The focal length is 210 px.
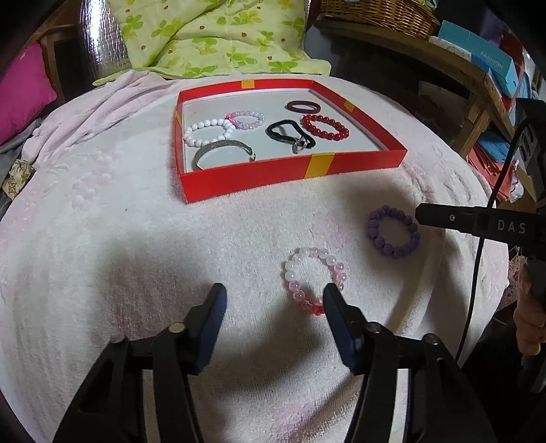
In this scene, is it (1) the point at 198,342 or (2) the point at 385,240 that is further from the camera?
(2) the point at 385,240

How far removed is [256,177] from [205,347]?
0.141 metres

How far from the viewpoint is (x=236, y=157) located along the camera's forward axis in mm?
205

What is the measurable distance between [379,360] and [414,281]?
0.124 metres

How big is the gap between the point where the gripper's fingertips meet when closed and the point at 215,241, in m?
0.058

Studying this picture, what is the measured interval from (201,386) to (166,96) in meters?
0.548

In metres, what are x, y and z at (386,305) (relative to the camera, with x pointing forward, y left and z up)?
(0.135, -0.085, -0.054)

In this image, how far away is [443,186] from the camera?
0.775 feet

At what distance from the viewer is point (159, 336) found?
0.066 metres

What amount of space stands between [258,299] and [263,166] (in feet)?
0.345

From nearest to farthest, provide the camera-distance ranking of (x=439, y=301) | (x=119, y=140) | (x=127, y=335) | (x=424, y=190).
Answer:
(x=127, y=335)
(x=439, y=301)
(x=424, y=190)
(x=119, y=140)

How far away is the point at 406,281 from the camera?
14.5cm

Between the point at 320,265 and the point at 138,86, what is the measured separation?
1.791ft

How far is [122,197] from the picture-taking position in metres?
0.178

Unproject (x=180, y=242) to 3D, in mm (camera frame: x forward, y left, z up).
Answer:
(154, 72, -7)

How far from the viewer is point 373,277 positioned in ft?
0.480

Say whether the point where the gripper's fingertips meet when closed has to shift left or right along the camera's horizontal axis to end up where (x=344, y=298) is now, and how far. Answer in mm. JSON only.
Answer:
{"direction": "right", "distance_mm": 51}

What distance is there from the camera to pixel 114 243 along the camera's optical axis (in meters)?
0.147

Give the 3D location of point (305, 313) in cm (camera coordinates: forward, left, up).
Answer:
(13.0, -2.2, -5.2)

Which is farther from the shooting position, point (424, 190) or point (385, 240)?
point (424, 190)

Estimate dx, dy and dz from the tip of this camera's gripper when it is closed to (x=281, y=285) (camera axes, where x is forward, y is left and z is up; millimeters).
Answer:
(10, -6, 0)

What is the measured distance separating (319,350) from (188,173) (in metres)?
0.156

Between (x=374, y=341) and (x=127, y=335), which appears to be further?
(x=127, y=335)

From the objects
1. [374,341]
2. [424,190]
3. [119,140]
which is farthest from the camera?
[119,140]

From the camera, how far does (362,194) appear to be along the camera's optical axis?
195 mm

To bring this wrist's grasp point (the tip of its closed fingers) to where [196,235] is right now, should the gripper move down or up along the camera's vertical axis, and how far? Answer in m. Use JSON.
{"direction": "up", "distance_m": 0.034}

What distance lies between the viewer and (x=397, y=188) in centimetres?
20.9
